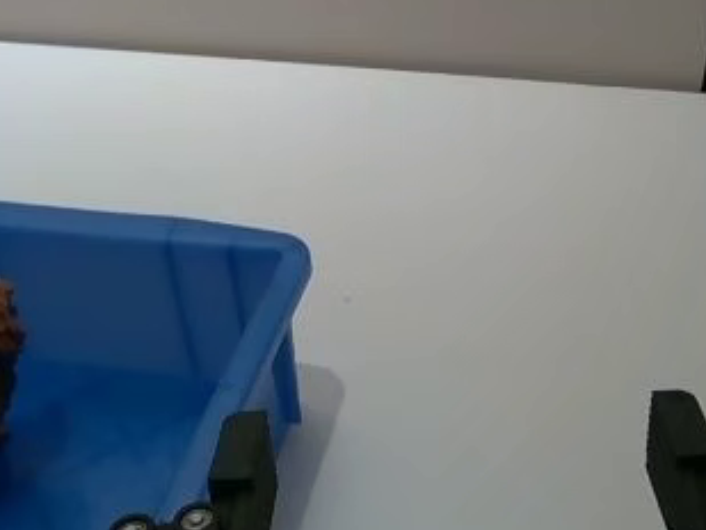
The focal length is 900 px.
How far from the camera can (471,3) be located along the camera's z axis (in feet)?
1.739

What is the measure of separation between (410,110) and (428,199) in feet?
0.282

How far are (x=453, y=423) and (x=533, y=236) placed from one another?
12.1 centimetres

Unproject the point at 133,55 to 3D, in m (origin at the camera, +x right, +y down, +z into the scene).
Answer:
(-0.140, -0.135, 0.585)

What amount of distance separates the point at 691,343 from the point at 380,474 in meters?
0.142

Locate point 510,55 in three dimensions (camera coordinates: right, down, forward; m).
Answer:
(0.098, -0.130, 0.546)

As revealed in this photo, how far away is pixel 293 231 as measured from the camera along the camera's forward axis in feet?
1.439

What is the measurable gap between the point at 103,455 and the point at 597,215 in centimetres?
24.9

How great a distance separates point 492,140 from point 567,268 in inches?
4.37

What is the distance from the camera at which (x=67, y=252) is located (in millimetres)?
332

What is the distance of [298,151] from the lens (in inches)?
19.35

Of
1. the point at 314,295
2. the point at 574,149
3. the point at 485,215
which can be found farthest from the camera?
the point at 574,149

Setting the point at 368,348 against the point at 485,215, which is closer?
the point at 368,348

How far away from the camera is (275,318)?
0.290 m

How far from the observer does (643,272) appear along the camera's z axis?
0.400 metres

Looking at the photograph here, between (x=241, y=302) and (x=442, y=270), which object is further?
(x=442, y=270)

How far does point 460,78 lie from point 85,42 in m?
0.256

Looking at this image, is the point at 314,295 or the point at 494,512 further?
the point at 314,295

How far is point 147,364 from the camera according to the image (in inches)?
14.21

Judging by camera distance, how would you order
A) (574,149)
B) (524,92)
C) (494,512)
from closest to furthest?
(494,512)
(574,149)
(524,92)

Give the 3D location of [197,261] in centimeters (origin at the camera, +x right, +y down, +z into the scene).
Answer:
(-5.4, -0.2, 32.2)

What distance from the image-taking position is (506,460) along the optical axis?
1.071 ft

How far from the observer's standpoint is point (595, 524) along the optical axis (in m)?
0.304
